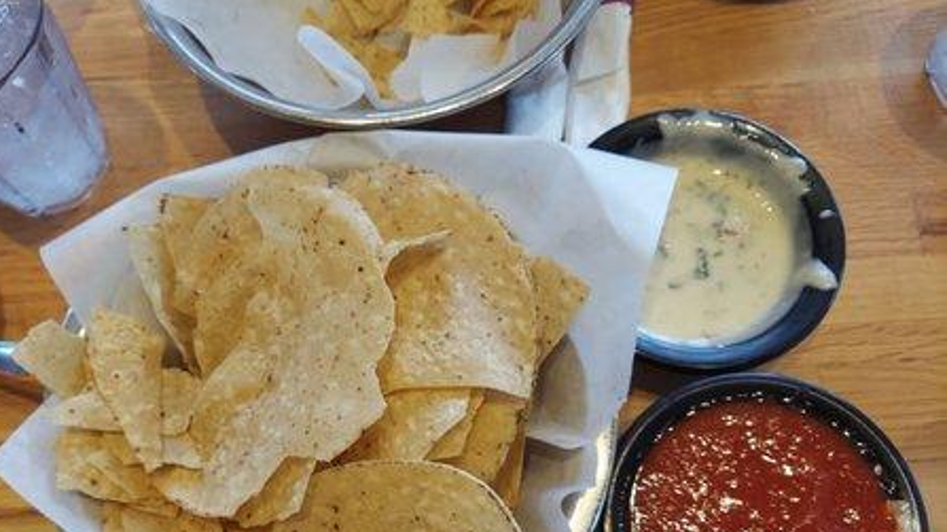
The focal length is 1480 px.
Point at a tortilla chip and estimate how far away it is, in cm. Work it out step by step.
Location: (293, 350)
Endpoints: (225, 516), (352, 202)
Size in pixels = √((352 - 225)² + (516 - 202)²) = 339 px
Actual size ≈ 11.3 cm
Depth = focal length × actual size / size in pixels = 1480 × 11.3 / 339 = 49.3 cm
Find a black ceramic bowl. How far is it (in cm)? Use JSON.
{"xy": [888, 480], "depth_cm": 52.9}
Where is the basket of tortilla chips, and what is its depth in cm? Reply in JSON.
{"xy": [297, 414], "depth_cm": 48.7}
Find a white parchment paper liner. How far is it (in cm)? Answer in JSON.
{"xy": [568, 399], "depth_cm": 52.4}
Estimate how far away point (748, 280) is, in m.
0.579
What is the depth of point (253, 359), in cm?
50.3
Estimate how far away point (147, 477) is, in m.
0.502
